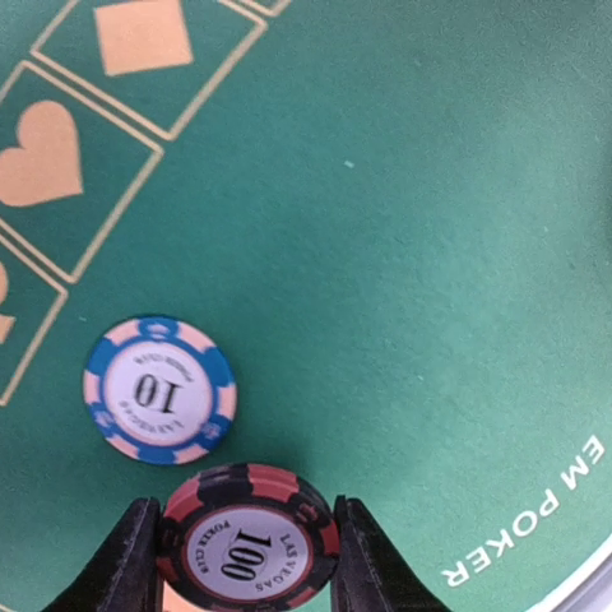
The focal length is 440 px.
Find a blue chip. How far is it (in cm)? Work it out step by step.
Position in the image: (161, 394)
Opposite edges: (126, 322), (195, 460)
Size in pixels = √((195 - 126)² + (460 - 322)²) = 154 px
Actual size ≈ 4.1 cm
Depth = focal length · actual size / size in pixels = 440 · 4.1 / 154 = 11.7 cm
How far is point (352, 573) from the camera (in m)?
0.073
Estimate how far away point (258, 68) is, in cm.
10.3
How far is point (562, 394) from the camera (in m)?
0.108
